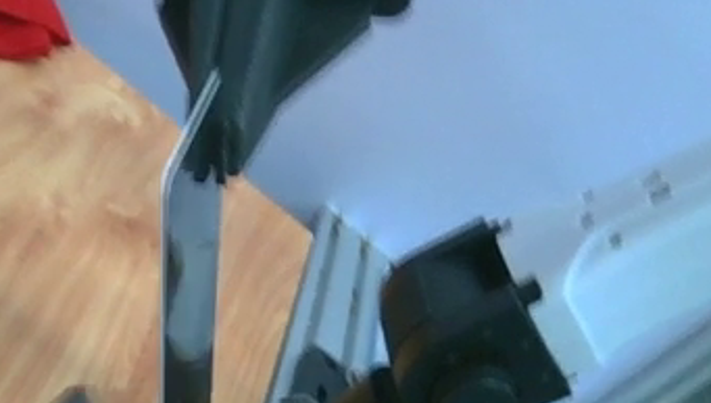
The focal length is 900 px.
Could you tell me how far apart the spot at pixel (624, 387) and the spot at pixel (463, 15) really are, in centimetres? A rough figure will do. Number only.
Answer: 32
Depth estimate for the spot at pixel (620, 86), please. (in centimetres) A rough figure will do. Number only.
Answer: 70
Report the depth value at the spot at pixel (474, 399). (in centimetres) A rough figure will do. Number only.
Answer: 39
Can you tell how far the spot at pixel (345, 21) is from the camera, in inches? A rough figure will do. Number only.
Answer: 8
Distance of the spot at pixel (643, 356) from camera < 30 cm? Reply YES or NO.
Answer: NO.
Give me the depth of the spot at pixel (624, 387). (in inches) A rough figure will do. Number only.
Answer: 30
